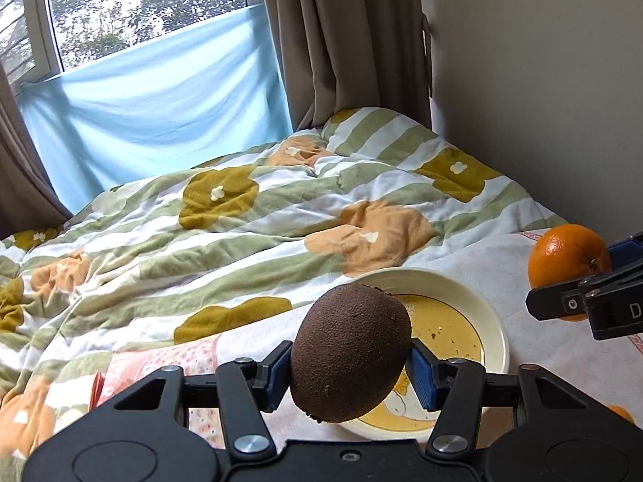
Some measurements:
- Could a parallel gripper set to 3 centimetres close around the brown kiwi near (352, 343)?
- No
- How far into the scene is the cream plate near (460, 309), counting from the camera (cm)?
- 34.6 centimetres
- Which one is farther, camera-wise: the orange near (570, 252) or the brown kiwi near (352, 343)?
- The orange
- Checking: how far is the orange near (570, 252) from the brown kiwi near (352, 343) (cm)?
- 12.8 centimetres
